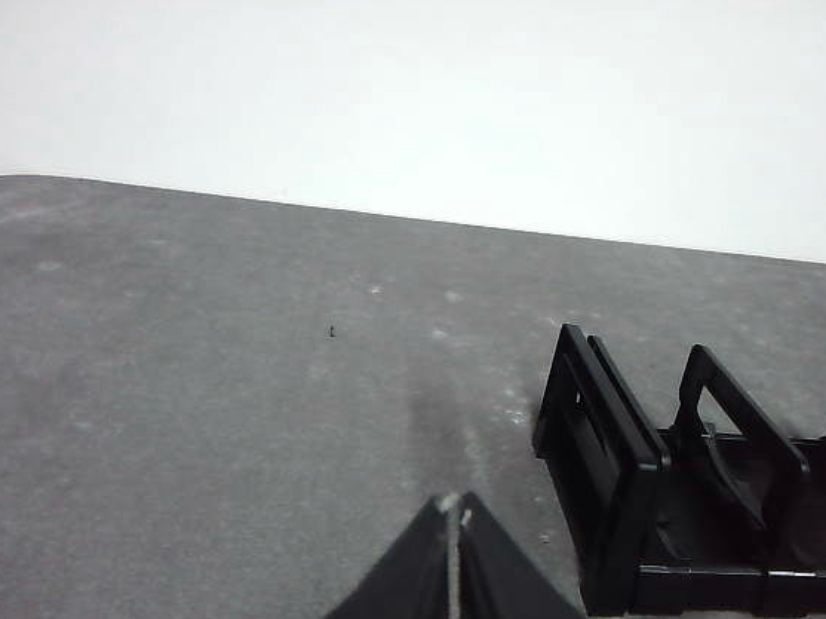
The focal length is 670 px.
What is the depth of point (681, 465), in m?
0.372
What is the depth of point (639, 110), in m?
0.672
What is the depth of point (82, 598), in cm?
25.2
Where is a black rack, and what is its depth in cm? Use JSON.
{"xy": [688, 515], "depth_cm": 34.0}
